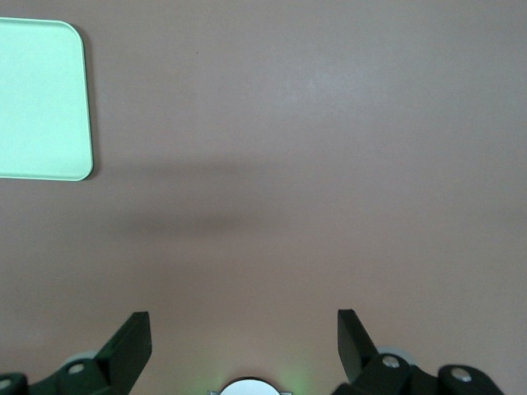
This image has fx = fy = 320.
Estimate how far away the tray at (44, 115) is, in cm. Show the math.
Real size ≈ 26.7 cm
Edges: (46, 20), (46, 178)
Apparent size = 178 - 20 = 158 px
Distance from the camera = focal length × real size / apparent size = 320 × 26.7 / 158 = 54.1 cm
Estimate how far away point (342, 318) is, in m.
0.142
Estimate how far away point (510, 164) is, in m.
0.577
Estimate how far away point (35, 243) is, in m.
0.617
